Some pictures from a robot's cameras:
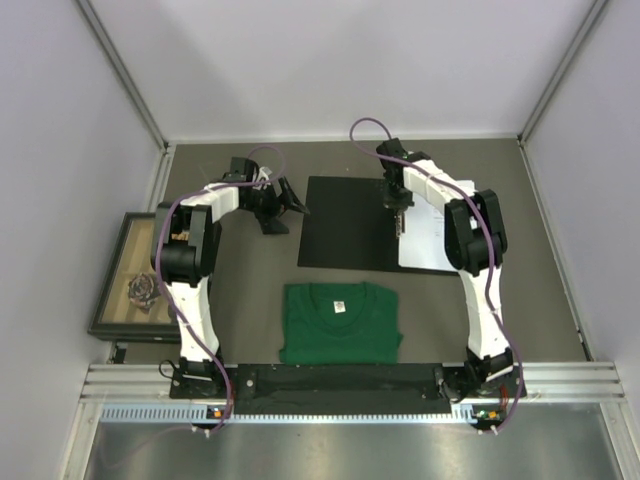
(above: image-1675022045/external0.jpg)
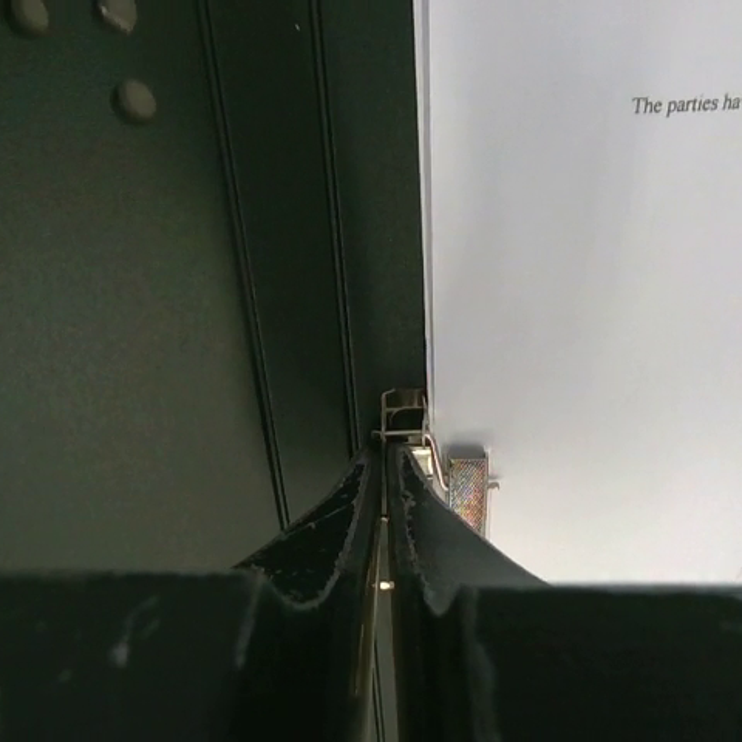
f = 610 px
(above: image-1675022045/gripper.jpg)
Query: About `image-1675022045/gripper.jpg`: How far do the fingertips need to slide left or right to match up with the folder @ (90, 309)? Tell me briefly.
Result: 2.5 inches left, approximately.
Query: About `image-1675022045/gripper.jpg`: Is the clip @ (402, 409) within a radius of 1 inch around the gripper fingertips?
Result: yes
